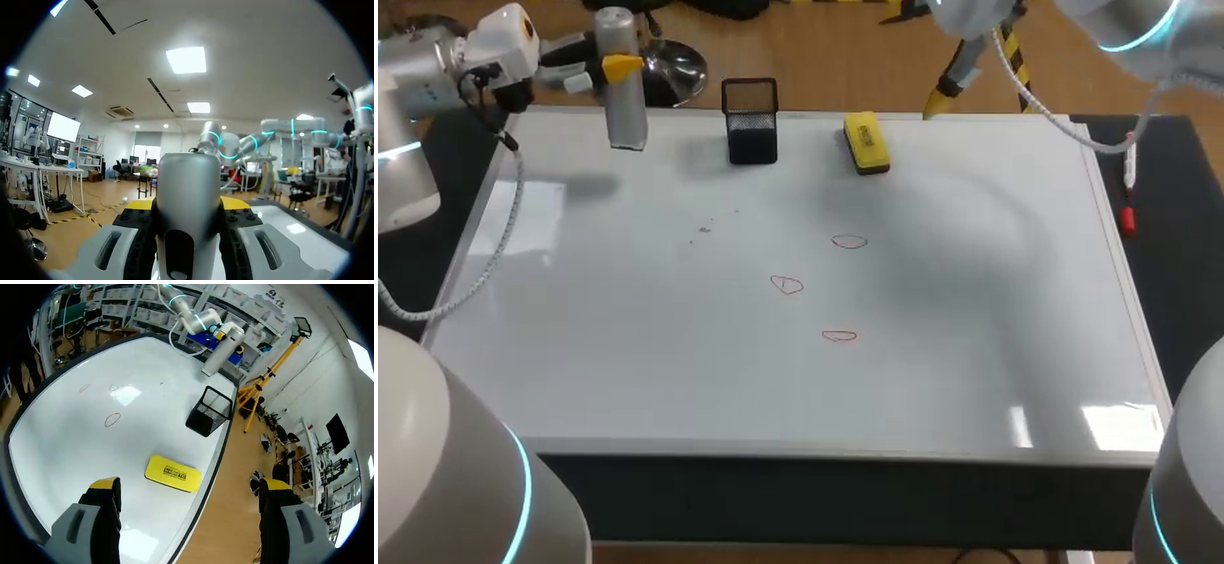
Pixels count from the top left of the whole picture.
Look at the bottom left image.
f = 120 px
1. Q: distance between the surface at [180, 393] and the surface at [274, 389]?
around 246.1cm
2. How far away does the surface at [210, 528] sit from the point where this was shot?
around 83.8cm
3. Could you estimate how far the surface at [274, 389] is from the camera?
around 199.0cm
4. which one closer to camera, the surface at [180, 393] or the surface at [146, 344]?
the surface at [180, 393]
5. Let me know the depth of the surface at [126, 437].
around 24.4cm
6. Checking: how far is the surface at [210, 528] from the surface at [257, 460]?
around 113.2cm
7. Between the surface at [169, 405] and the surface at [257, 460], which is at greater depth?
the surface at [257, 460]
